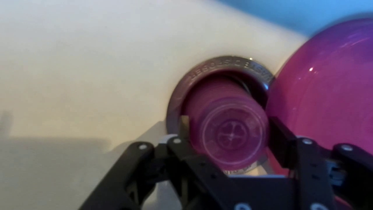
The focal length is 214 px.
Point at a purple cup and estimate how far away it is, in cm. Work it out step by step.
Location: (233, 145)
Opposite edges: (190, 96), (262, 153)
Size in pixels = sqrt((262 - 190)^2 + (153 - 96)^2) = 92 px
Physical size ≈ 7.1 cm
Distance = focal length * physical size / size in pixels = 214 * 7.1 / 92 = 16.5 cm
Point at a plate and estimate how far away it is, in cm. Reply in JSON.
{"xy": [329, 87], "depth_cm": 19.1}
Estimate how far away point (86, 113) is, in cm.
17.6
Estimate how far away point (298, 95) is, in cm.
19.0
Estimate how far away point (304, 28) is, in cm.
18.7
